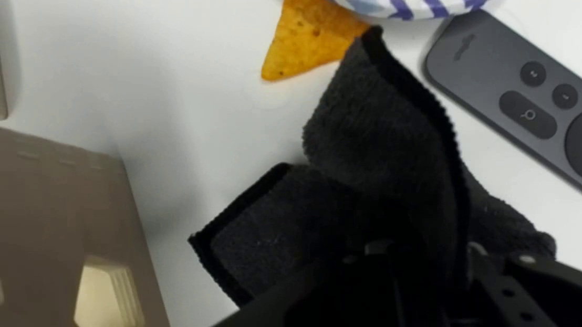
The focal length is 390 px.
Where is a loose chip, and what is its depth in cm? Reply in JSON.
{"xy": [310, 39], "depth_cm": 19.9}
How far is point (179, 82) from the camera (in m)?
0.199
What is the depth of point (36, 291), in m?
0.119
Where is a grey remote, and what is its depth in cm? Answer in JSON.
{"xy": [546, 109], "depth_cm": 19.7}
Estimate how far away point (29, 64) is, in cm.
19.7
